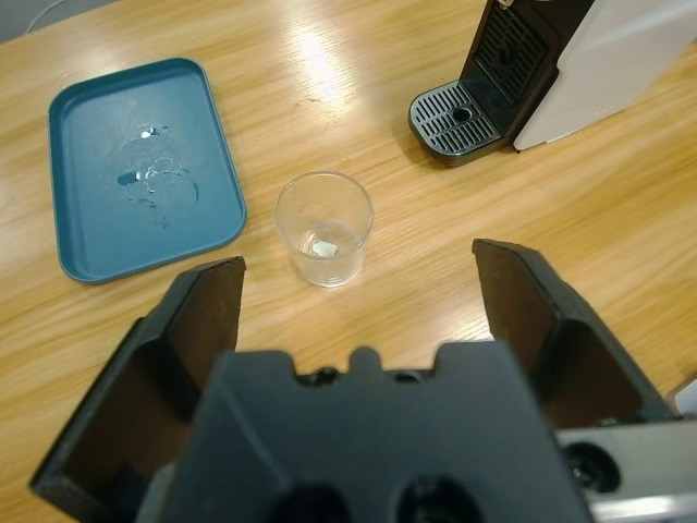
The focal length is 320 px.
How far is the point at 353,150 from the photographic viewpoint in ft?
1.135

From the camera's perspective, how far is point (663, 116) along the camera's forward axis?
1.243 feet

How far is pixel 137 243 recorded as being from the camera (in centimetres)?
30.5

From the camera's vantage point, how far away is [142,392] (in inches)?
2.80

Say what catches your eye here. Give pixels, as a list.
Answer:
- empty glass cup [322,229]

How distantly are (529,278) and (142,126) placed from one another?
407 millimetres

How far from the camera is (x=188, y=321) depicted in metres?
0.085

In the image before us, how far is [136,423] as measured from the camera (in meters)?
0.069

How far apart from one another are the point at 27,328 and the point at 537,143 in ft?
1.740

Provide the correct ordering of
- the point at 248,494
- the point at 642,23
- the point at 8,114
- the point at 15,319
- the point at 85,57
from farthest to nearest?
the point at 85,57, the point at 8,114, the point at 15,319, the point at 642,23, the point at 248,494

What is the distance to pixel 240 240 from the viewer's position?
12.30 inches

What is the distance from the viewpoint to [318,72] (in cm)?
37.4

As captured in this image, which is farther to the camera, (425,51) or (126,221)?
(425,51)

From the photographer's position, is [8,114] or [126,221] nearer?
[126,221]

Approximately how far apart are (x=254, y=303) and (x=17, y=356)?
0.208 metres

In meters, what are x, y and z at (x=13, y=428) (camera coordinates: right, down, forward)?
(-0.285, 0.122, 0.257)

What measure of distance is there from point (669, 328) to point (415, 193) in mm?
276

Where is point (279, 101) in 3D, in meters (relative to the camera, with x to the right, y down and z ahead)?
(-0.085, -0.201, 0.360)
